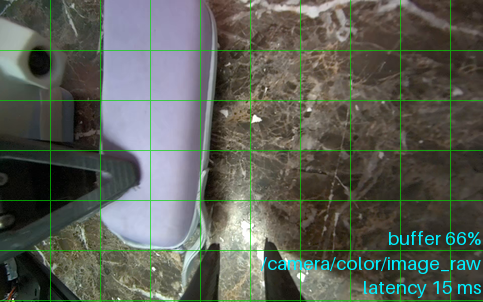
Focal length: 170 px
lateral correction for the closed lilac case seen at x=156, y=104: left
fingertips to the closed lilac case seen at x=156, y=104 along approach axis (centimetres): 5.5
